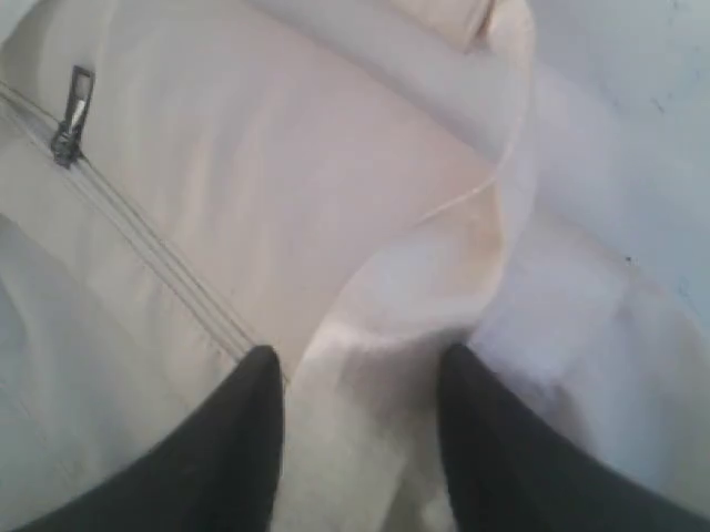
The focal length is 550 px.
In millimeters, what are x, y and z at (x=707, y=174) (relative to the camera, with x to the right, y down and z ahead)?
(84, -16, 131)

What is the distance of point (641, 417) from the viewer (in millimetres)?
121

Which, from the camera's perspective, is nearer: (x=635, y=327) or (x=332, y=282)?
(x=635, y=327)

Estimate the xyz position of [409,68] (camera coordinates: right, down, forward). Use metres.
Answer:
(0.017, -0.051, 0.161)

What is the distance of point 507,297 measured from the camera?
0.409 ft

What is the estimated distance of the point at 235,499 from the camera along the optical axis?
0.263 ft

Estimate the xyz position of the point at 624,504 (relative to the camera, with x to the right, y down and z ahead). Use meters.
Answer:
(0.031, 0.030, 0.063)

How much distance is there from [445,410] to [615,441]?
0.139 feet

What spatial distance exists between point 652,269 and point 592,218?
1.8 centimetres

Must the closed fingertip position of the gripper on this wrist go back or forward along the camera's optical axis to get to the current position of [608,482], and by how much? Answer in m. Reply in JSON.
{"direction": "back", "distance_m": 0.051}

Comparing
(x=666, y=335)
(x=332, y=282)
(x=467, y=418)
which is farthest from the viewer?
(x=332, y=282)

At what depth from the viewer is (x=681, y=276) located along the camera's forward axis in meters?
0.127

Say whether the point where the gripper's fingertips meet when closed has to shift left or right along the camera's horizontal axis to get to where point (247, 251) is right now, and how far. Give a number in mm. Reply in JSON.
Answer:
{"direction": "left", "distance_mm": 33}

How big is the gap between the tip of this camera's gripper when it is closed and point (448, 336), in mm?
24

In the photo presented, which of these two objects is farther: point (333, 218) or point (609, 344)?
point (333, 218)

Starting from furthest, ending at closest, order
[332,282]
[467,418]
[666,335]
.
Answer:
[332,282]
[666,335]
[467,418]

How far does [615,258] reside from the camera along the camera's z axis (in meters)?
0.130

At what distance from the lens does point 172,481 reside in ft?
0.228

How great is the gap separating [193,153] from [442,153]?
0.078m

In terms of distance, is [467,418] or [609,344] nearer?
[467,418]

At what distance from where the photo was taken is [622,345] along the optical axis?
123 mm

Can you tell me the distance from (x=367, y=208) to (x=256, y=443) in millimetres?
75

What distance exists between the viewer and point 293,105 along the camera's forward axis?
0.165 m

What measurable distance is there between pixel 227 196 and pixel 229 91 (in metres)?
0.033

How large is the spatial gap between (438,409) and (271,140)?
3.67 inches

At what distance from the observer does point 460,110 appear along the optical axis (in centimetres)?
15.4

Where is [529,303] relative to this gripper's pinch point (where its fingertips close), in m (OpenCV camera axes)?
(0.038, -0.020, 0.004)
